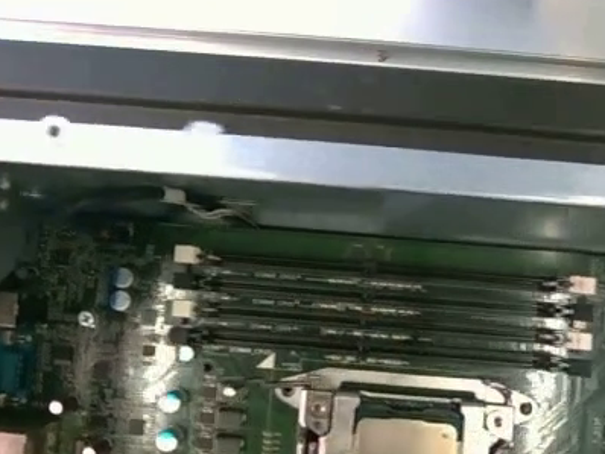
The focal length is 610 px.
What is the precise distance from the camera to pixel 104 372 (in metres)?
0.236

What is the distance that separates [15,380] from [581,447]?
0.223 metres

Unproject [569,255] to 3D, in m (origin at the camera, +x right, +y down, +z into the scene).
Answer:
(0.105, 0.011, 0.235)

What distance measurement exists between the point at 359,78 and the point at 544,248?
0.166 meters

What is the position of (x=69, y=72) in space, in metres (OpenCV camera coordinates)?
(-0.036, -0.024, 0.094)

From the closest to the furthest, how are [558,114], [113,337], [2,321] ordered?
[558,114] → [2,321] → [113,337]

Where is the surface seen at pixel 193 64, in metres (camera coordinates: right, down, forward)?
(-0.016, -0.024, 0.094)

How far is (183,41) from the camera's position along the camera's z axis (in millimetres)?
275

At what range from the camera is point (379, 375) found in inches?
9.15

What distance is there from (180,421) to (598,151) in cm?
19.0

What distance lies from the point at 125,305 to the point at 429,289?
118mm

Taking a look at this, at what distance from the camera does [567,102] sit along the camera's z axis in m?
0.092

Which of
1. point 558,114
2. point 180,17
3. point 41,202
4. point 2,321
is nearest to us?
point 558,114

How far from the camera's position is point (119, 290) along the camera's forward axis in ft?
0.783

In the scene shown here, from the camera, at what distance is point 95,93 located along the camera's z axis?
94mm

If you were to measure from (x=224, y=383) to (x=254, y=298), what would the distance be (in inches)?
1.40

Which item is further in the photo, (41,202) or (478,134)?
(41,202)

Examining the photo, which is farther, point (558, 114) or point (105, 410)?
point (105, 410)

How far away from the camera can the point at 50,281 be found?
241 mm

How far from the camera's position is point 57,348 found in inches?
9.35

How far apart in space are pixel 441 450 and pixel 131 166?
17.8 cm

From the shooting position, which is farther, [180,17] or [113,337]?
[180,17]

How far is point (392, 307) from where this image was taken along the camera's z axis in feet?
0.772
